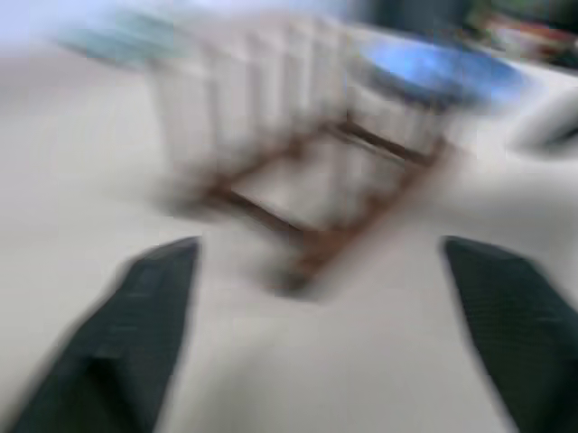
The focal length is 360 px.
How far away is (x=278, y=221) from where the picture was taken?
22.9 centimetres

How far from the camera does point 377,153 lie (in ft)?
1.033

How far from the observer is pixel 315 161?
0.300 metres

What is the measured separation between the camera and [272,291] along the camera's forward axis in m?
0.191

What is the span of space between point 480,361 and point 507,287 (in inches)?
0.86

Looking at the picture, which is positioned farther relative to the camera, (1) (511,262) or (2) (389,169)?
(2) (389,169)

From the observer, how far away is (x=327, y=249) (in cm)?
19.2

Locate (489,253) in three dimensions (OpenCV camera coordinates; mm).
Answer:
(46, 8, 82)

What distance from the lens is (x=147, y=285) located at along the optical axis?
0.070 metres

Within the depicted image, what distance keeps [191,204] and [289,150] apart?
96 mm

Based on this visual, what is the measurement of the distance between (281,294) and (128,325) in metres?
0.132

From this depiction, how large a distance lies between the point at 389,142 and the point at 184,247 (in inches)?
10.72

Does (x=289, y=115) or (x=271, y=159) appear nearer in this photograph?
(x=271, y=159)

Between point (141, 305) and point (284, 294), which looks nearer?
point (141, 305)

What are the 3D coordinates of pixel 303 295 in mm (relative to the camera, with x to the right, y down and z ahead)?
(8, 42, 191)

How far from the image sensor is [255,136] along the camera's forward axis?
0.324 metres

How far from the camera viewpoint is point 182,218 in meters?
0.231

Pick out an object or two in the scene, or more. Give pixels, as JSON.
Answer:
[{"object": "rack", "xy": [298, 179]}]
